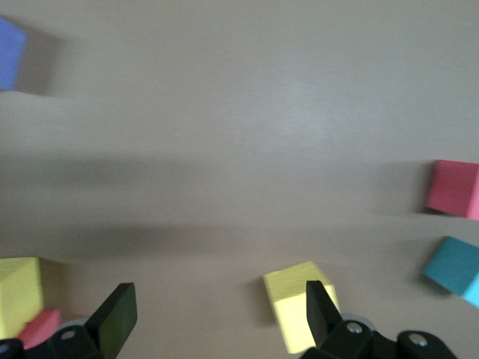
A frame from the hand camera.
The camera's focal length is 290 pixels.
Q: How far should the fingers shift up or down, in the wrist frame, to be in line with the yellow block at (20, 286)?
(A) down by 60 millimetres
(B) up by 60 millimetres
A: A
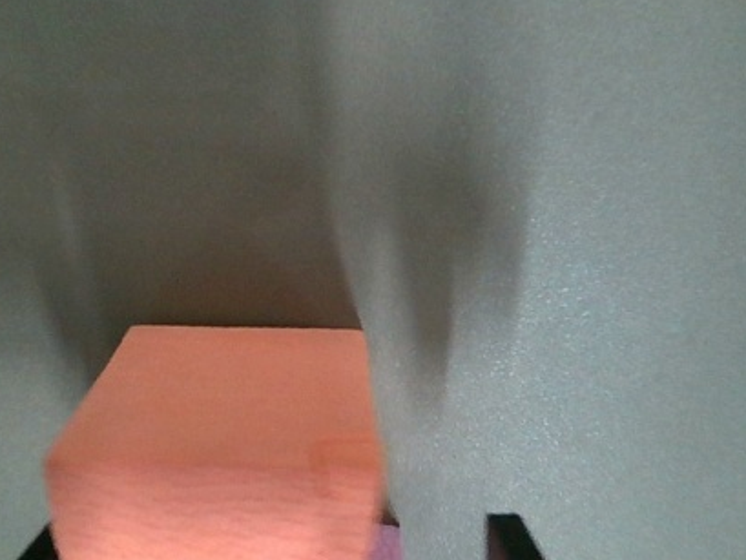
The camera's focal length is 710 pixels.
Q: How far should the fingers shift up or down, in the wrist frame, to be in line with the orange block?
(A) up by 29 millimetres
(B) down by 29 millimetres
A: A
